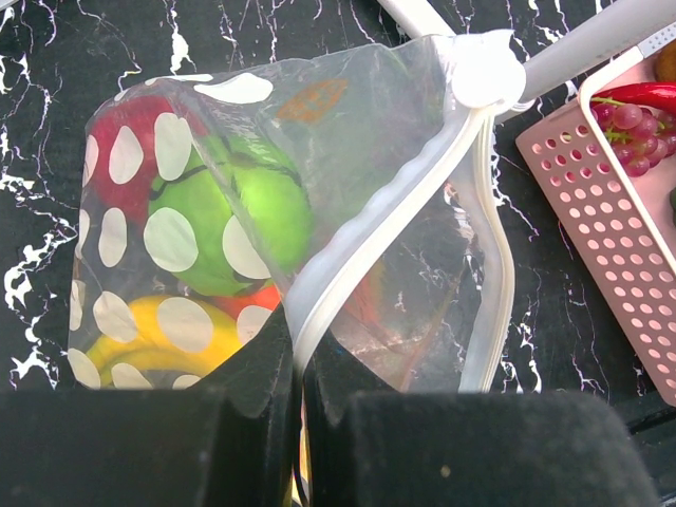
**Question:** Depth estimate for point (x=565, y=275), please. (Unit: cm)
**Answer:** 39.5 cm.

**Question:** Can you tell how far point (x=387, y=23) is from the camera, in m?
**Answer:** 0.363 m.

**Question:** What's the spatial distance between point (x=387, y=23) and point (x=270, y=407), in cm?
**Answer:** 36.3 cm.

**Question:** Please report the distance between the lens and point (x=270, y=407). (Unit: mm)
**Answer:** 67 mm.

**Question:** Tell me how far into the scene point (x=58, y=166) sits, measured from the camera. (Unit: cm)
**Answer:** 29.0 cm.

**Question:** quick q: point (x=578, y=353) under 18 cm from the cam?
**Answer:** No.

